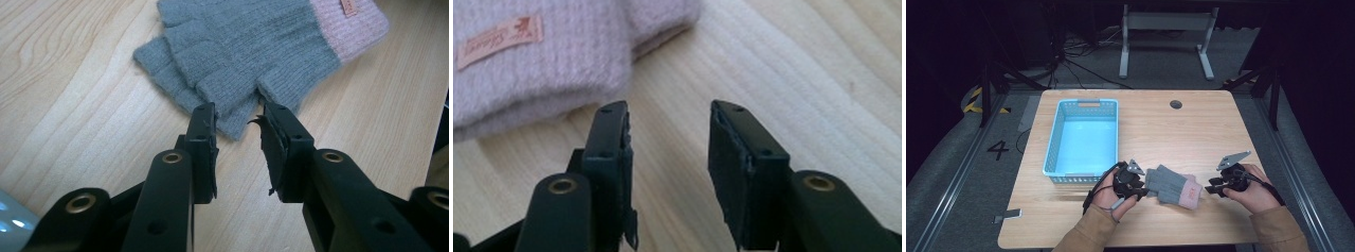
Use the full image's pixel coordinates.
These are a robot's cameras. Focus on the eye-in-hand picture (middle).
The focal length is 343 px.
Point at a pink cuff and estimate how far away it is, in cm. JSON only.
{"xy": [512, 74], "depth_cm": 10.4}
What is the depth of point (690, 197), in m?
0.129
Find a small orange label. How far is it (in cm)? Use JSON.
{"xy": [500, 44], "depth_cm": 10.8}
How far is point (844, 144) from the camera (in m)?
0.131
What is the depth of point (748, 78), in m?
0.138
